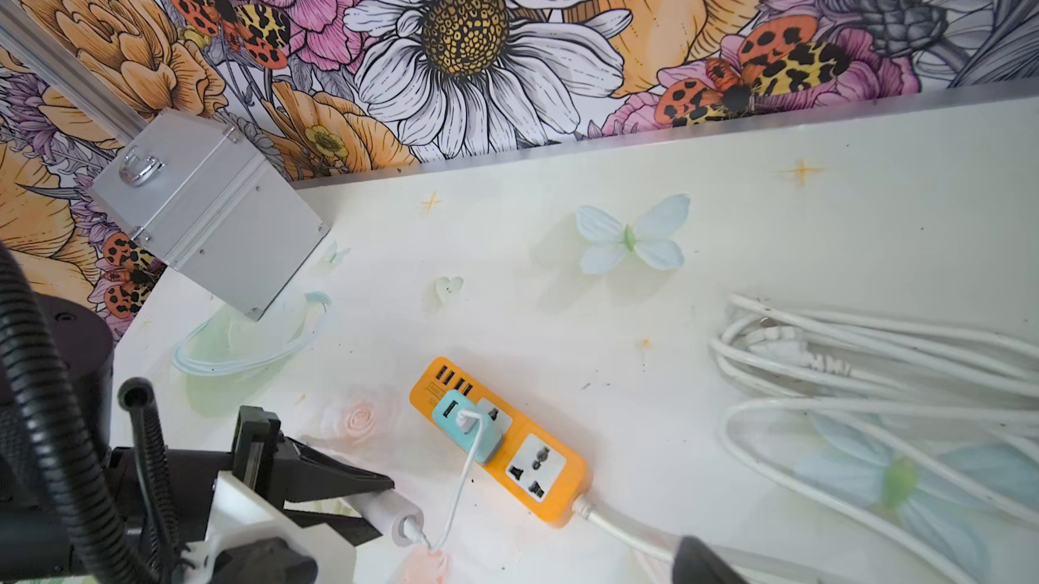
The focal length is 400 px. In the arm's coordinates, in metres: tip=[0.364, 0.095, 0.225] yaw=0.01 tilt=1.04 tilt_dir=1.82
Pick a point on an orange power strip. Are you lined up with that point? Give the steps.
Orange power strip: pixel (541, 471)
Going straight down, the gripper lands at: (597, 572)
Gap right in the image ~ -0.027 m
Gap up in the image ~ 0.058 m
Image right, in the arm's axes = (cos(yaw), sin(yaw)) = (cos(0.01), sin(0.01)) = (1.000, 0.010)
Image up, in the arm's axes = (-sin(yaw), cos(yaw)) = (-0.010, 1.000)
Move = gap right * image right + gap up * image up = -0.027 * (1.000, 0.010) + 0.058 * (-0.010, 1.000) = (-0.028, 0.058) m
New position = tip + move = (0.364, 0.095) + (-0.028, 0.058) = (0.336, 0.153) m
Length of the move = sqrt((-0.028)**2 + 0.058**2) = 0.064 m
Lined up (within 0.02 m)? 0.064 >= 0.02, so no
